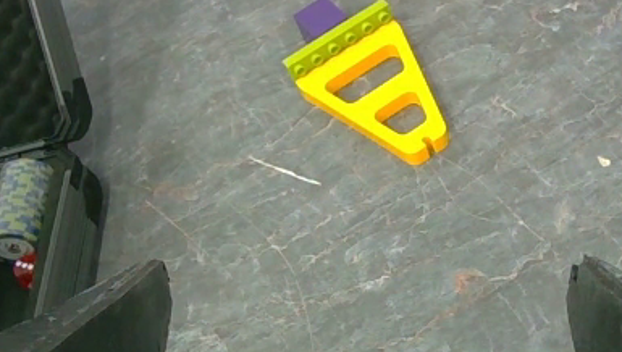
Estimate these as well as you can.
the surface at 420,31 z-depth - 0.571 metres
the surface at 215,70 z-depth - 0.622 metres
larger camera distance the surface at 84,2 or the surface at 550,5 - the surface at 84,2
distance from camera to the surface at 466,186 - 0.476 metres
the surface at 466,344 range from camera - 0.415 metres
the surface at 563,34 camera depth - 0.523 metres
range the surface at 563,34 to the surface at 215,70 - 0.293 metres
